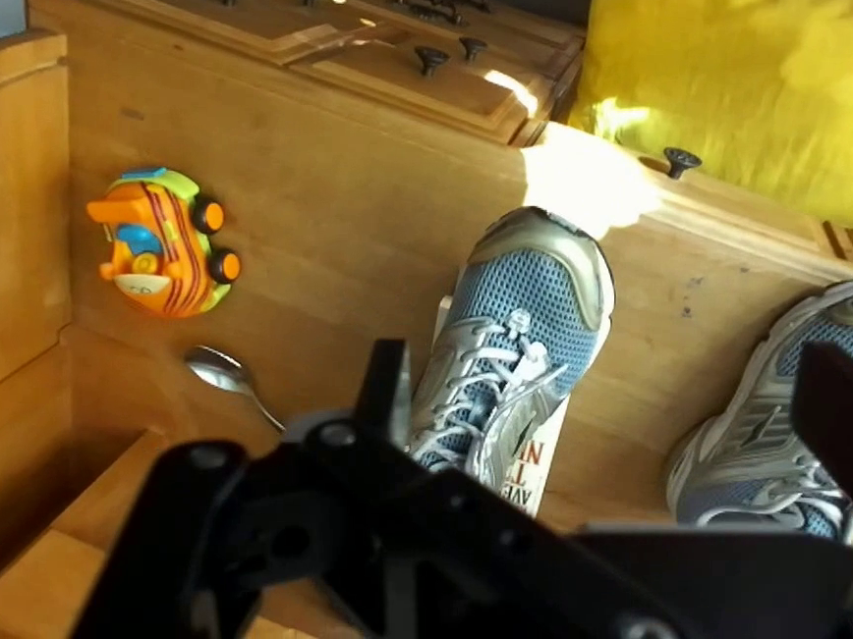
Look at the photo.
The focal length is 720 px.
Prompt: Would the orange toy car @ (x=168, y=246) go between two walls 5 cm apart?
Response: nope

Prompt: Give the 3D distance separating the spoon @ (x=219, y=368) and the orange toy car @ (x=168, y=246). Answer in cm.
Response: 13.4

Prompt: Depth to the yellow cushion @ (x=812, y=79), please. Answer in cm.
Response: 62.0

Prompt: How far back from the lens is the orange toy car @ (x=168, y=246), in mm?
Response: 546

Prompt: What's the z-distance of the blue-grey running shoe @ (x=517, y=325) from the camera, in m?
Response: 0.436

